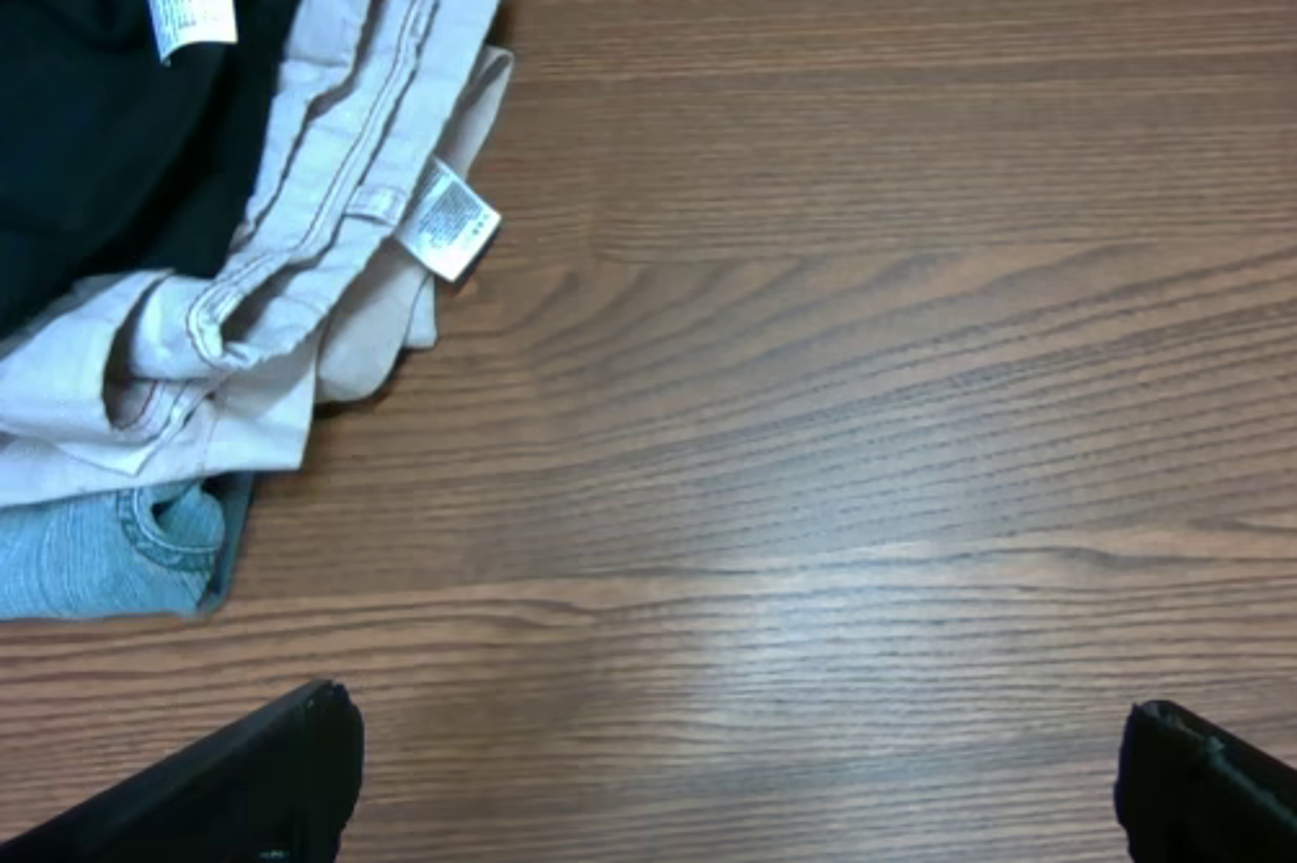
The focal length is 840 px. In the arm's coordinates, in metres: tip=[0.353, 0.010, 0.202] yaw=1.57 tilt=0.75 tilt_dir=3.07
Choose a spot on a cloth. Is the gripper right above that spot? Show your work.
Cloth: pixel (127, 551)
Going straight down, the gripper lands at: (707, 696)
Offset right in the picture ≈ -0.179 m
Offset up in the picture ≈ 0.042 m
Picture right, in the arm's axes = (cos(yaw), sin(yaw)) = (cos(1.57), sin(1.57)) = (0.001, 1.000)
Picture up, in the arm's axes = (-sin(yaw), cos(yaw)) = (-1.000, 0.001)
Move = offset right × picture right + offset up × picture up = -0.179 × (0.001, 1.000) + 0.042 × (-1.000, 0.001) = (-0.042, -0.179) m
New position = tip + move = (0.353, 0.010) + (-0.042, -0.179) = (0.311, -0.169) m
Distance to move = √((-0.042)² + (-0.179)²) = 0.184 m
Lined up (within 0.02 m)? 0.184 ≥ 0.02, so no
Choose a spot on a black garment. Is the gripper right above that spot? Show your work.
Black garment: pixel (86, 143)
Going straight down, the gripper lands at: (707, 696)
Offset right in the picture ≈ -0.181 m
Offset up in the picture ≈ 0.150 m
Picture right, in the arm's axes = (cos(yaw), sin(yaw)) = (cos(1.57), sin(1.57)) = (0.001, 1.000)
Picture up, in the arm's axes = (-sin(yaw), cos(yaw)) = (-1.000, 0.001)
Move = offset right × picture right + offset up × picture up = -0.181 × (0.001, 1.000) + 0.150 × (-1.000, 0.001) = (-0.150, -0.181) m
New position = tip + move = (0.353, 0.010) + (-0.150, -0.181) = (0.203, -0.171) m
Distance to move = √((-0.150)² + (-0.181)²) = 0.235 m
Lined up (within 0.02 m)? 0.235 ≥ 0.02, so no
